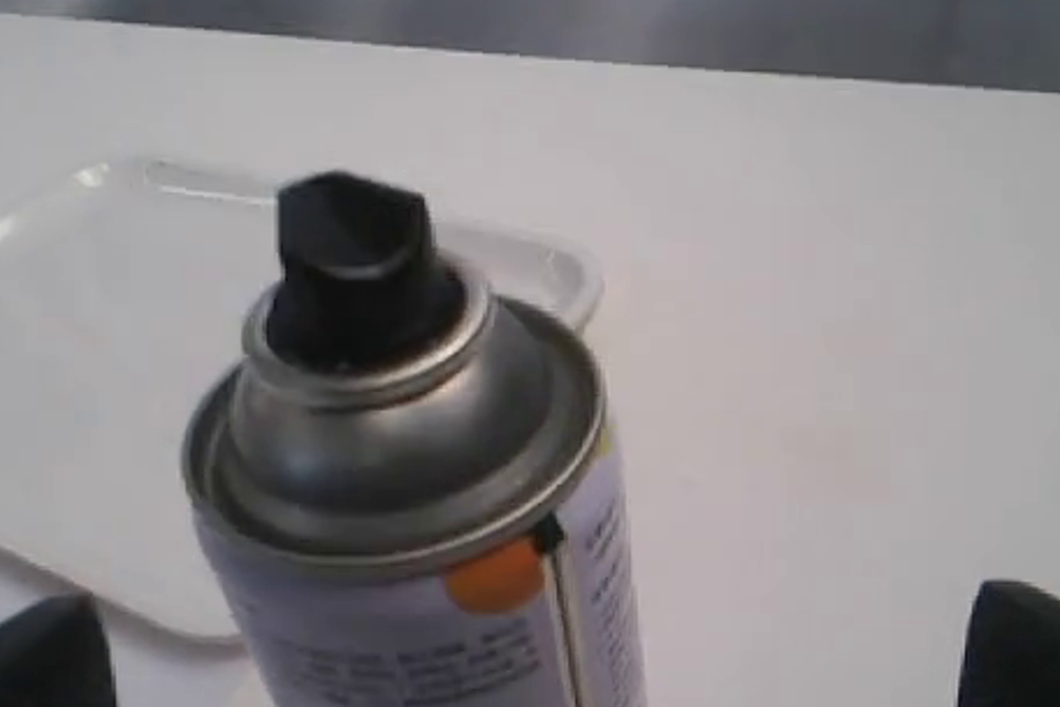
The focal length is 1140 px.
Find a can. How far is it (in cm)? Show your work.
Position in the image: (453, 701)
Edge pixels: (247, 641), (630, 546)
Apparent size = sqrt((630 - 247)^2 + (641 - 546)^2) = 395 px
Real size: about 5.4 cm
Depth = focal length * real size / apparent size = 1140 * 5.4 / 395 = 15.6 cm
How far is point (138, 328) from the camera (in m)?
0.415
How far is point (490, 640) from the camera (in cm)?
14.4
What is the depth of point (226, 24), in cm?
83.8
